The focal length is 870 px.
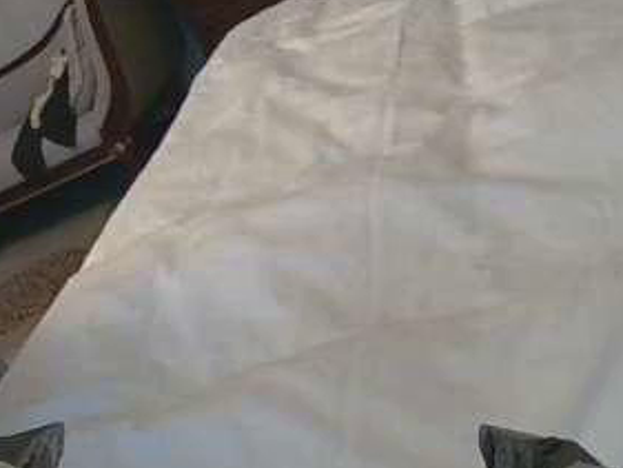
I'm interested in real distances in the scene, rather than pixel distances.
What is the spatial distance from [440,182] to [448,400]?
26.5 cm

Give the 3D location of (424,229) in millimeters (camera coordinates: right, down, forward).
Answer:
(86, -3, 687)

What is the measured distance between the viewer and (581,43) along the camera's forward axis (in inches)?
33.46

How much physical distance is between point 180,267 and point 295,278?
16.8 cm

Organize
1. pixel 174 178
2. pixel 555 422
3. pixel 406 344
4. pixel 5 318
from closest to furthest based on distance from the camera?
pixel 555 422, pixel 406 344, pixel 174 178, pixel 5 318

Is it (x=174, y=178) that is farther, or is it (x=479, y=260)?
(x=174, y=178)

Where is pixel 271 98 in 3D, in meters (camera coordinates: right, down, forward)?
(-0.059, -0.192, 1.239)

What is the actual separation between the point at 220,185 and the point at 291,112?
0.175m

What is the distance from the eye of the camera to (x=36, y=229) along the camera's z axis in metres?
3.767

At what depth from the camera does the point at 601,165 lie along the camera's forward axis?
653 mm

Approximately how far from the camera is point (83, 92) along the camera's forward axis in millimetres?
3257

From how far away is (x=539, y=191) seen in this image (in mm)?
663

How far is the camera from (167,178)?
113.3 cm

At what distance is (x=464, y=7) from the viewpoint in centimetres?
115.3

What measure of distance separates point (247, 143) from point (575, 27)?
409 millimetres

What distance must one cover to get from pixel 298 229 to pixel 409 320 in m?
0.205

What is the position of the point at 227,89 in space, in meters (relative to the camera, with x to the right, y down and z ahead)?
(-0.138, -0.233, 1.404)

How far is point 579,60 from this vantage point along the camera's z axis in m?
0.820

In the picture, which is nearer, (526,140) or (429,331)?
(429,331)

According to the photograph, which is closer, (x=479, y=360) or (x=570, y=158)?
(x=479, y=360)

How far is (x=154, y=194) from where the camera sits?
3.603 feet

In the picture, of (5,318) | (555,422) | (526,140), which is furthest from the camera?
(5,318)

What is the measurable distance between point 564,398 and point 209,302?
0.363m
